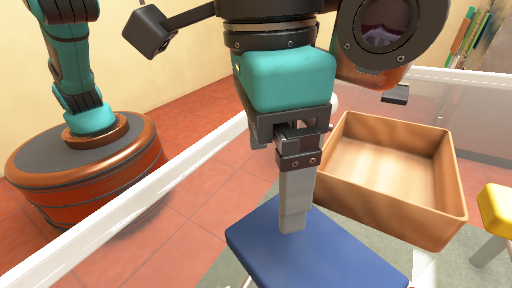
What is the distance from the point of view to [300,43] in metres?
0.126

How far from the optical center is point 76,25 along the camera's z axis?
49.8 centimetres

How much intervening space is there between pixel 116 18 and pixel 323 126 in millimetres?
2300

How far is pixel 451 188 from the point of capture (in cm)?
20.6

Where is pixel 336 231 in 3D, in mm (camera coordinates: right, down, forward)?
(74, 81, 194)

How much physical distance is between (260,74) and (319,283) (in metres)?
0.158

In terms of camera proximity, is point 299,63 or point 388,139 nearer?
point 299,63

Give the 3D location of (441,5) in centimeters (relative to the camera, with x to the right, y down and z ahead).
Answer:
(6.6, -4.9, 7.4)

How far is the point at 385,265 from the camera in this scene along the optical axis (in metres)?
0.168

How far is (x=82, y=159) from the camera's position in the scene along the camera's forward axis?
0.848 m

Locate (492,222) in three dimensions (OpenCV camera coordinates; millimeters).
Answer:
(230, 76, 204)

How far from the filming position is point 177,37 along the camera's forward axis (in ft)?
7.536

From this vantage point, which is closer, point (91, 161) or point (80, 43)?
point (80, 43)

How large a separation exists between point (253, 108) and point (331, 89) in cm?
4.6

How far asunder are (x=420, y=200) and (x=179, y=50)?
2.617 m

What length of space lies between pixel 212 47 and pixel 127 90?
1.256 metres

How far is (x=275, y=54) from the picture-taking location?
116 millimetres

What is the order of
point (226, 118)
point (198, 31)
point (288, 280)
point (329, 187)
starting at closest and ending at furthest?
1. point (288, 280)
2. point (329, 187)
3. point (226, 118)
4. point (198, 31)

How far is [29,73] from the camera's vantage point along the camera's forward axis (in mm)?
1436

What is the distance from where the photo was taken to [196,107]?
7.461 ft

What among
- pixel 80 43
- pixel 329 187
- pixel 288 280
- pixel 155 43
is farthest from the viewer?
pixel 80 43

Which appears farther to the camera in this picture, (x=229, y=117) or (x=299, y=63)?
(x=229, y=117)

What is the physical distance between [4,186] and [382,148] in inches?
84.52
